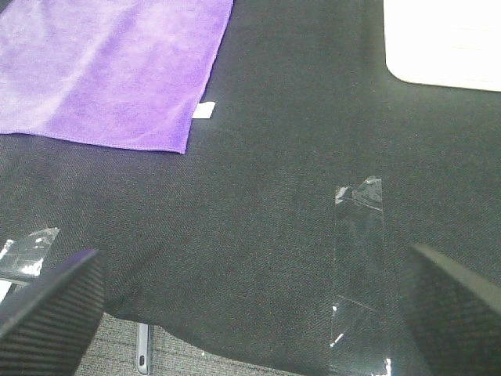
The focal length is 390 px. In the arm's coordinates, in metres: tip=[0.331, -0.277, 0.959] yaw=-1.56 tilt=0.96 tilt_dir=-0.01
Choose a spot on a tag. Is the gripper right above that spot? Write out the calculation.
Tag: at (205, 109)
Going straight down, the gripper lands: below the picture
Error right in the picture ≈ -0.038 m
Error up in the picture ≈ 0.271 m
Picture right, in the arm's axes = (cos(yaw), sin(yaw)) = (cos(-1.56), sin(-1.56)) = (0.011, -1.000)
Picture up, in the arm's axes = (-sin(yaw), cos(yaw)) = (1.000, 0.011)
Move = error right × picture right + error up × picture up = -0.038 × (0.011, -1.000) + 0.271 × (1.000, 0.011) = (0.271, 0.041) m
Goal = tip + move = (0.331, -0.277) + (0.271, 0.041) = (0.602, -0.236) m
Length of the move = √(0.271² + 0.041²) = 0.274 m
Lined up (within 0.02 m)? 0.274 ≥ 0.02, so no
